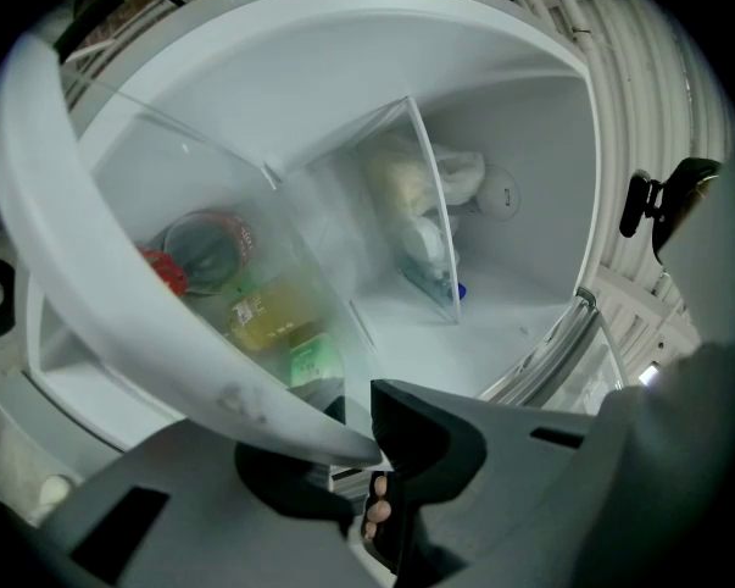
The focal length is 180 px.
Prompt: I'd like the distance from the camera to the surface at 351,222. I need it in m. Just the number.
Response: 0.487

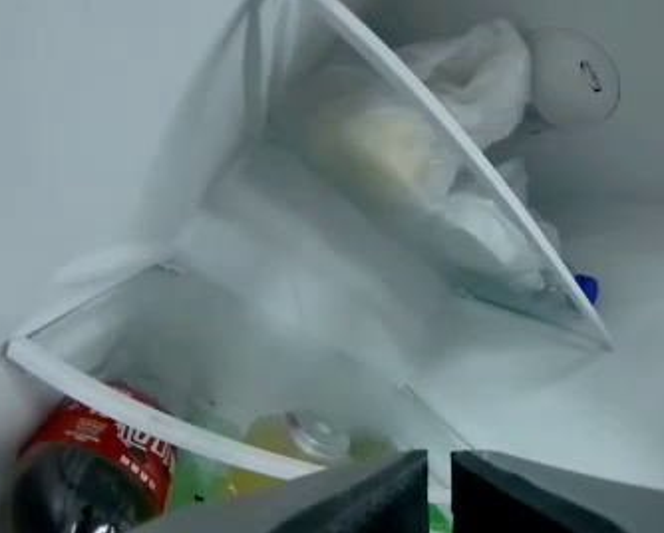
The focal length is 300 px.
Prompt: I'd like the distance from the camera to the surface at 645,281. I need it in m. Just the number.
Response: 0.213

